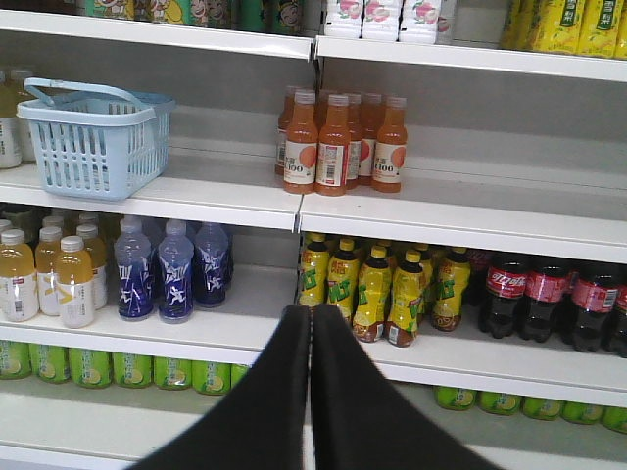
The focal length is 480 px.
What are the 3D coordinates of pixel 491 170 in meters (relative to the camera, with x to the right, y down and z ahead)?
(0.434, -0.120, 1.170)

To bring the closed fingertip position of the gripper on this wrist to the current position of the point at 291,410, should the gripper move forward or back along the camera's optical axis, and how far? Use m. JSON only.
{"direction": "back", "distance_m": 0.047}

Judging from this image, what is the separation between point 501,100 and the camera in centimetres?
111.7

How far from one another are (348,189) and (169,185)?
36.6cm

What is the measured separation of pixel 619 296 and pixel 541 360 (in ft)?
0.697

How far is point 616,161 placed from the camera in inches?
44.85

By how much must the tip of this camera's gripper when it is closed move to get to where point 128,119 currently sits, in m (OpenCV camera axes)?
(-0.296, -0.194, 0.673)

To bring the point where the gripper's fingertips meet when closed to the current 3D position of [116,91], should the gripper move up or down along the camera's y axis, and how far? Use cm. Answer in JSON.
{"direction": "up", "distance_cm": 23.7}

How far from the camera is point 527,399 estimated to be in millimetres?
1195

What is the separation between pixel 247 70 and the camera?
1134 millimetres

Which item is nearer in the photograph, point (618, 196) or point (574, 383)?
point (574, 383)

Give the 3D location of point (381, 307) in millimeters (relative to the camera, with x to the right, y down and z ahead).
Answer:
(147, 182, 1006)

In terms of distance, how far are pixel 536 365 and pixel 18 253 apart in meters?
1.065

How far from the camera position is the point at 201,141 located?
119.7 centimetres

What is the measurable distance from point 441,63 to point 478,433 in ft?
2.874

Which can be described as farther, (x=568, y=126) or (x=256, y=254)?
(x=256, y=254)

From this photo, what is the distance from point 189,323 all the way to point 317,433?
39.46 inches

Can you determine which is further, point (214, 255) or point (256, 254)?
point (256, 254)

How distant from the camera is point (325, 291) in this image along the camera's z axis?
1.073 meters

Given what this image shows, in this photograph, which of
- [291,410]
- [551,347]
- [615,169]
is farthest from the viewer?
[615,169]

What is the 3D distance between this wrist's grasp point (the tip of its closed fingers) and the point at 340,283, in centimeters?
90.1

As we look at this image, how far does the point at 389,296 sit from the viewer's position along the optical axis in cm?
102.4

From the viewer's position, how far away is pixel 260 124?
1176 millimetres

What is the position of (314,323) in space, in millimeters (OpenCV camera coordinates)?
(1, 22, 105)

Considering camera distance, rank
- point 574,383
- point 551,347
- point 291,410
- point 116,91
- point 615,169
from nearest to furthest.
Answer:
1. point 291,410
2. point 116,91
3. point 574,383
4. point 551,347
5. point 615,169

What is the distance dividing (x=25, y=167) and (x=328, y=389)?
3.550 feet

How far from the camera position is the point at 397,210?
933mm
